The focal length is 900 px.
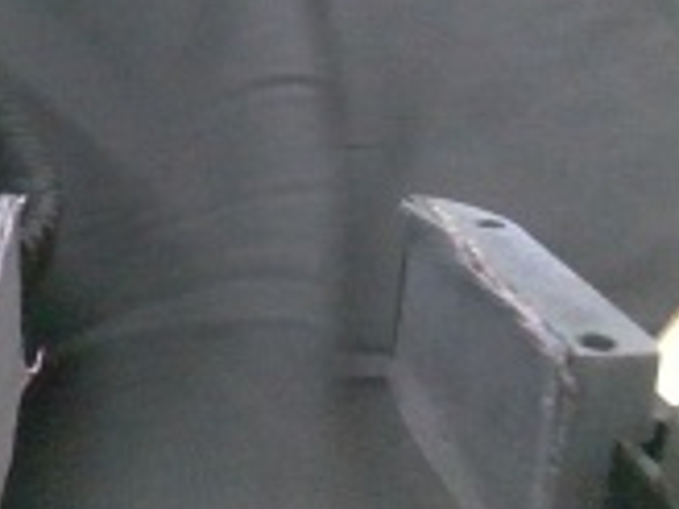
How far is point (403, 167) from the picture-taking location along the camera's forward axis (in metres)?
0.201

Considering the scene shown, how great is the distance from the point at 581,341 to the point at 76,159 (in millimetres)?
145

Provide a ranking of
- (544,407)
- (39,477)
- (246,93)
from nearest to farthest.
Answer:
(544,407)
(39,477)
(246,93)

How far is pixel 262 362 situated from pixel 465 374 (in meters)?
0.068

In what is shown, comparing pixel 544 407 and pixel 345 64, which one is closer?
pixel 544 407

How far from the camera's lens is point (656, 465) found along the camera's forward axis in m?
0.075

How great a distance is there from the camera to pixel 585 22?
22.7 cm

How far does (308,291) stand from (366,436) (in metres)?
0.034

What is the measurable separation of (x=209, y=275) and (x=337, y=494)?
55mm

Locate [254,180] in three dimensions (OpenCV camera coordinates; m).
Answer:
(-0.018, -0.015, 0.187)

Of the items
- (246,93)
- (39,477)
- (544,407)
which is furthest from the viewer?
(246,93)

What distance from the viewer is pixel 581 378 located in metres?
0.075

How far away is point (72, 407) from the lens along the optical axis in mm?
157

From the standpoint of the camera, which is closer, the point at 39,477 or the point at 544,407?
the point at 544,407

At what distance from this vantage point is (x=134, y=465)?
142 millimetres

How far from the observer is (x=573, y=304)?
0.083 m

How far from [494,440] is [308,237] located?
9.9cm

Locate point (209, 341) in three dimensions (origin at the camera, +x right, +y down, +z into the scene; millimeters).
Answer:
(-24, 16, 161)

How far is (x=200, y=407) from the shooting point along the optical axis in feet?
0.488

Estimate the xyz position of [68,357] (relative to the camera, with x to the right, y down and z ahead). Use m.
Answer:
(-0.052, 0.020, 0.168)

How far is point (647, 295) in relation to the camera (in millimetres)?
184
